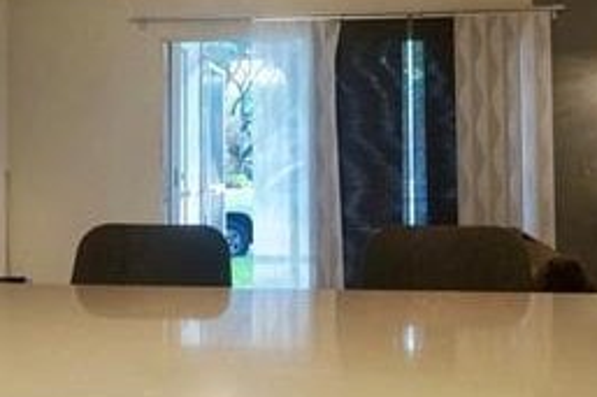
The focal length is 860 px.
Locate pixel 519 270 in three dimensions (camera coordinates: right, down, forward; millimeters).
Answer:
(480, 154, 1932)

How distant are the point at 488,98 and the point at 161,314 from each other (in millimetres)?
4042

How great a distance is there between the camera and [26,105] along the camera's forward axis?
18.1ft

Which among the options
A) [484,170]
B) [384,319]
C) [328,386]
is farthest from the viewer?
[484,170]

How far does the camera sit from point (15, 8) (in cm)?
549

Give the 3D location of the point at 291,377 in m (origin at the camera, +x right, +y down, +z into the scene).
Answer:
(-0.01, 0.21, 1.02)

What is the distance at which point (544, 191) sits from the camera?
5.16 m

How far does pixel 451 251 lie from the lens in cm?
198

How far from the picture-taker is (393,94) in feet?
17.3

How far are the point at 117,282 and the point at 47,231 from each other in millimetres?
3785

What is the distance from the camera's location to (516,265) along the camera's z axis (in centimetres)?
193

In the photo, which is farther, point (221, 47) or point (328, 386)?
point (221, 47)

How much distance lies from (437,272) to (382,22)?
3525 millimetres

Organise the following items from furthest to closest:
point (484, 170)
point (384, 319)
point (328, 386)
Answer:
1. point (484, 170)
2. point (384, 319)
3. point (328, 386)

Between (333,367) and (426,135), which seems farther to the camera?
(426,135)

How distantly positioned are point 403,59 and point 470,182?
2.78 ft

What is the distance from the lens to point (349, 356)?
1.14 meters

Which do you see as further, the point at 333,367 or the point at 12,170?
the point at 12,170

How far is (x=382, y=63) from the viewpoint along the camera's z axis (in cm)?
528

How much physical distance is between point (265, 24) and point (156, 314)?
4.05 meters

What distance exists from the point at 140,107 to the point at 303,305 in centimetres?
409

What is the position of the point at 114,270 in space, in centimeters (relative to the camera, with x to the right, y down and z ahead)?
(-42, 16, 198)

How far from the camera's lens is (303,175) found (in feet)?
17.4
